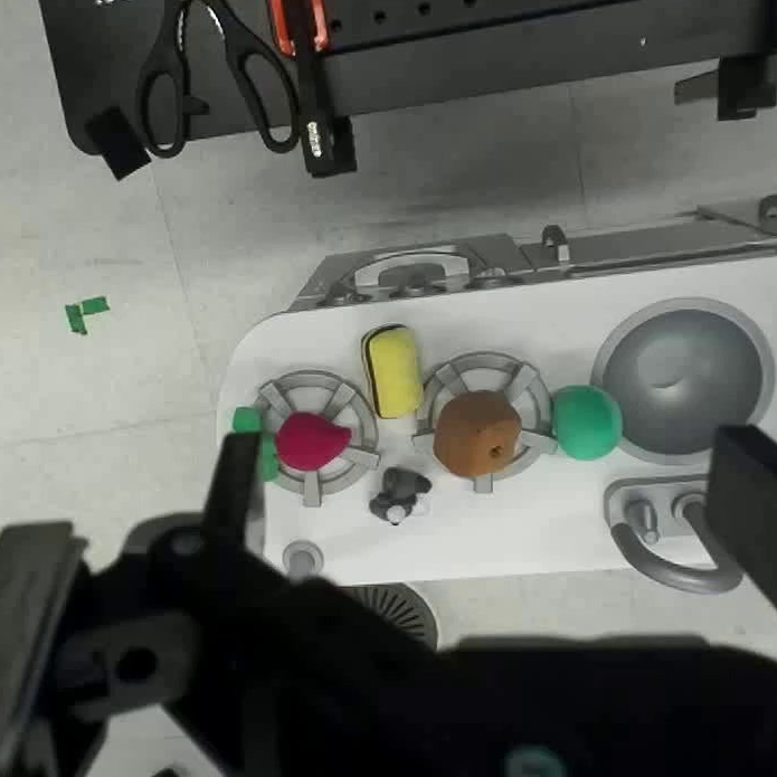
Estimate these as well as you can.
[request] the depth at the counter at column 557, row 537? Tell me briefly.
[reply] Roughly 85.0cm from the viewpoint.
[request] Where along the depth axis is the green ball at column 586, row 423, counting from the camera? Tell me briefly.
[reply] Looks like 74.7cm.
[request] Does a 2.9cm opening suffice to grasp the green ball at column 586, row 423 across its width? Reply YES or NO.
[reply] NO
